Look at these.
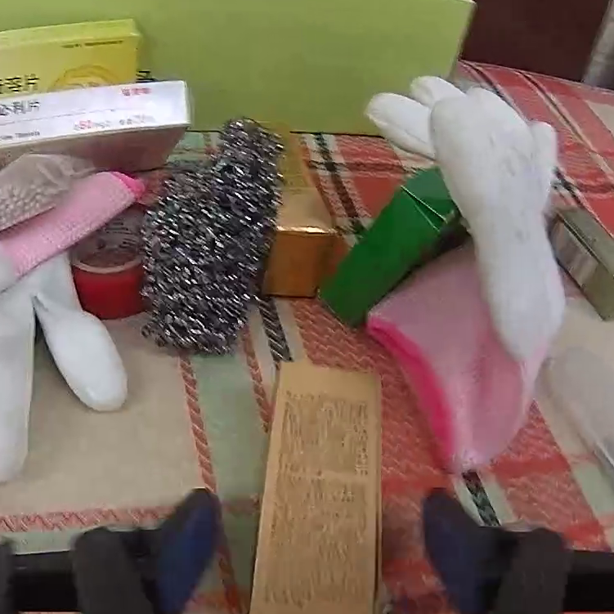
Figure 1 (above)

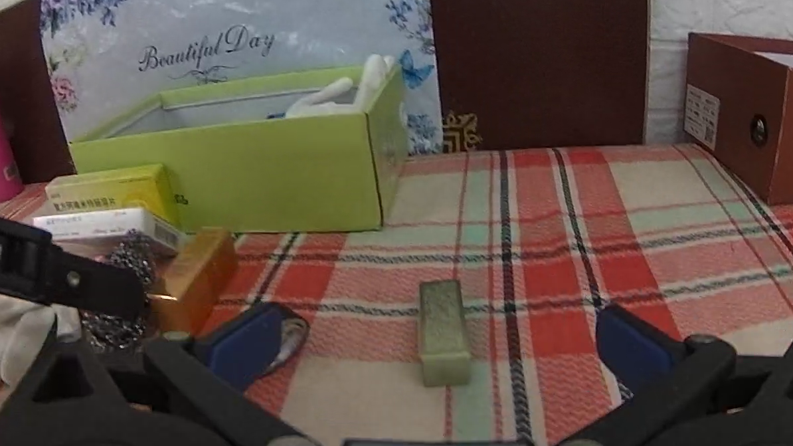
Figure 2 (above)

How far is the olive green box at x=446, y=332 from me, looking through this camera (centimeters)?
That's 23.3 cm.
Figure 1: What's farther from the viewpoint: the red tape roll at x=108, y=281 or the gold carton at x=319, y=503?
The red tape roll, by depth.
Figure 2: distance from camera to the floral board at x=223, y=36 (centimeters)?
46.0 cm, roughly.
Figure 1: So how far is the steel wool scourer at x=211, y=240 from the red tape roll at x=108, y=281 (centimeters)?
Around 4.4 cm, point to point.
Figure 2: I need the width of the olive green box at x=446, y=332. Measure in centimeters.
That'd be about 2.4 cm.
